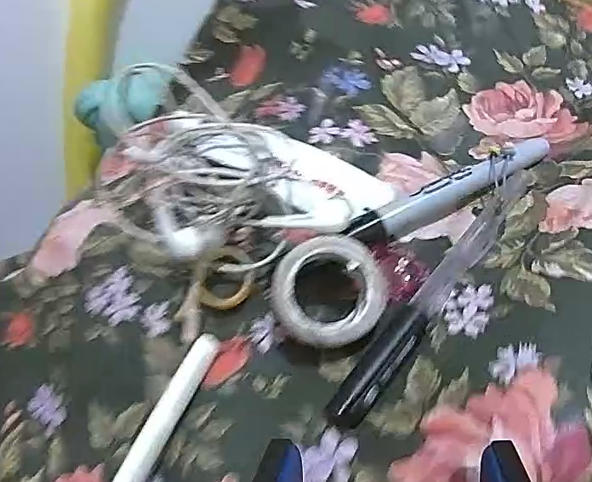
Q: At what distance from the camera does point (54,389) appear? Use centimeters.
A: 21.1 centimeters.
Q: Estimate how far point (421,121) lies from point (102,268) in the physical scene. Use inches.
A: 6.2 inches.
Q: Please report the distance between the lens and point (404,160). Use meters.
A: 0.220 meters.
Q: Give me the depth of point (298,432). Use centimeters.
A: 16.4 centimeters.
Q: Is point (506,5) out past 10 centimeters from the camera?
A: Yes.
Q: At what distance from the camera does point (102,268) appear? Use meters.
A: 0.222 meters.
